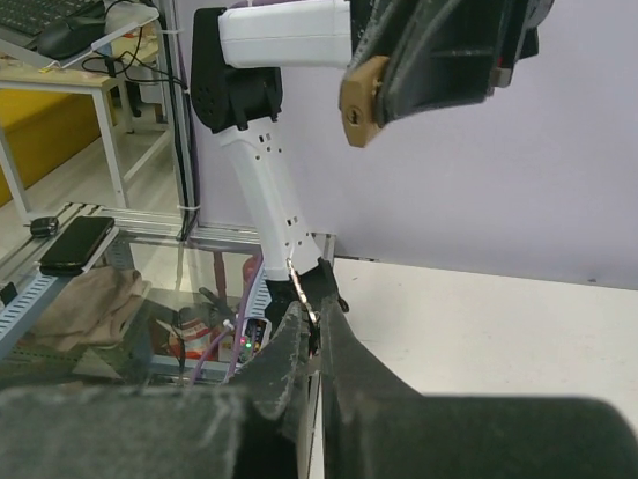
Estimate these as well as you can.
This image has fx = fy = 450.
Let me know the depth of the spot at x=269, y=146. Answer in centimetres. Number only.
53.2
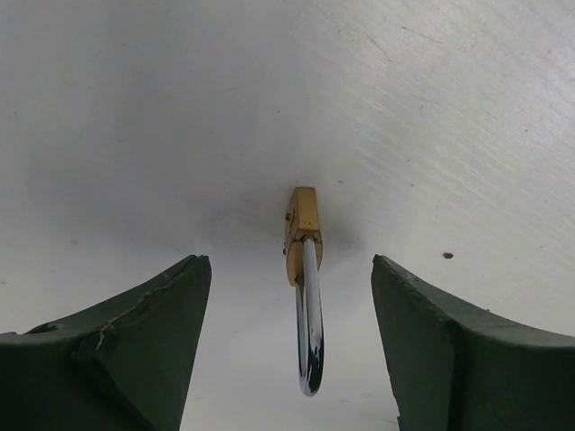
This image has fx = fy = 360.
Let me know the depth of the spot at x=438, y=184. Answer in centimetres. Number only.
13.8
